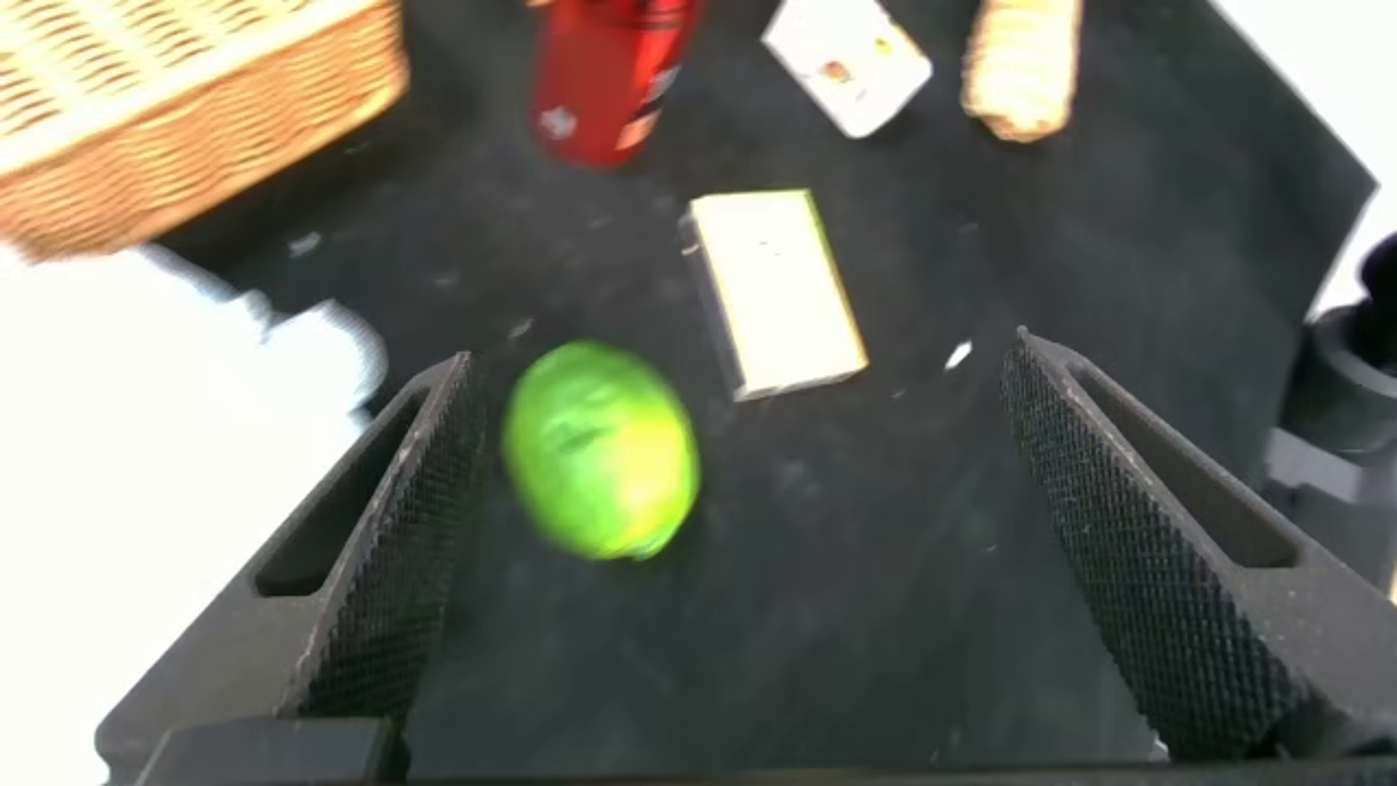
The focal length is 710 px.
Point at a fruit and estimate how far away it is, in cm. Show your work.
Pixel: (599, 455)
Endpoints: (601, 343), (601, 560)
Size in pixels = 560 - 343 = 217 px
True size ≈ 7.8 cm
Distance = focal length · true size / size in pixels = 710 · 7.8 / 217 = 25.5 cm
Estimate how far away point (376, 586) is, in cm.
8.1
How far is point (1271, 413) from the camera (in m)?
0.46
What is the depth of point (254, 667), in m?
0.07
